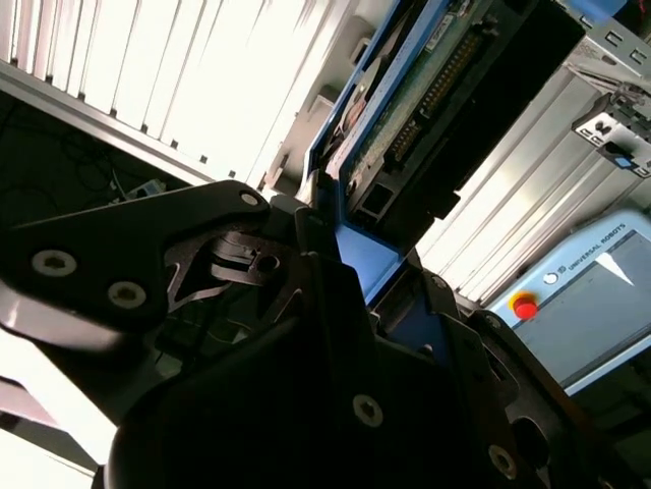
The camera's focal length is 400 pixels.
Operator: Find the depth of the spot at pixel <48, 144>. (Unit: cm) No need to be exact.
Robot: Approximately 138cm.
Operator: which is nearer, the spot at pixel <328, 332> or the spot at pixel <498, 162>
Robot: Should be the spot at pixel <328, 332>.
Operator: Which would the camera see as farther away: the spot at pixel <375, 293> or the spot at pixel <513, 458>?
Robot: It would be the spot at pixel <375, 293>.
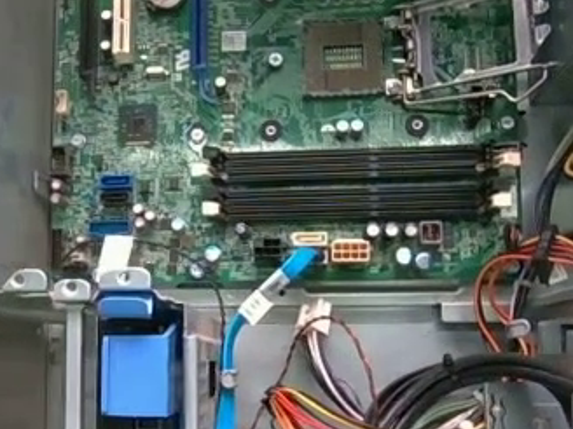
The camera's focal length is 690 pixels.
Operator: Find the depth of the spot at pixel <332, 47>. (Unit: cm) No need to be exact.
Robot: Approximately 38cm.
